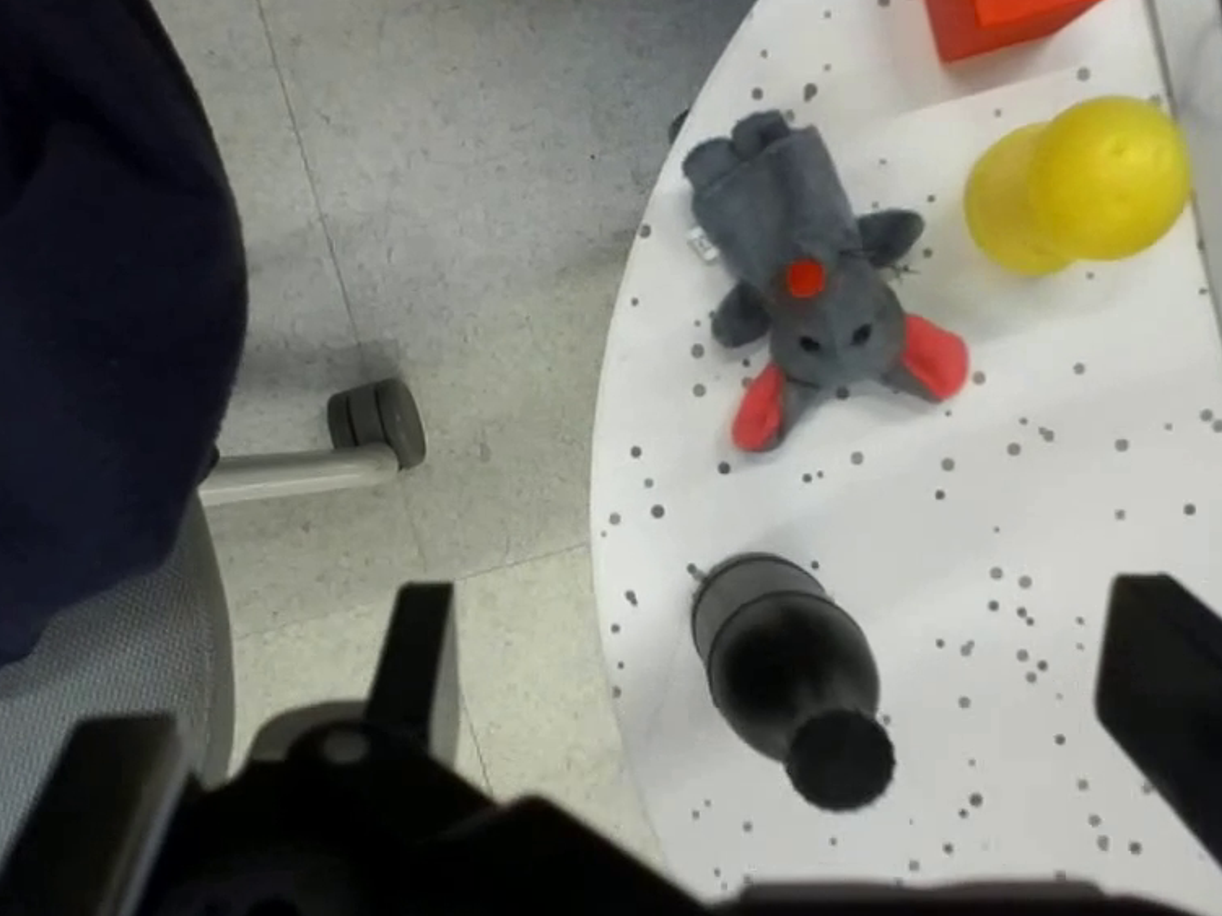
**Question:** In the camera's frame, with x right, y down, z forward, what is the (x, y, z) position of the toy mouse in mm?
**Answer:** 47, -50, 253

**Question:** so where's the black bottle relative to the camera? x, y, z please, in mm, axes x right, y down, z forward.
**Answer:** 36, 27, 219

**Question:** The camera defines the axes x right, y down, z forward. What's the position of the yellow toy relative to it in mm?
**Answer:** 96, -58, 230

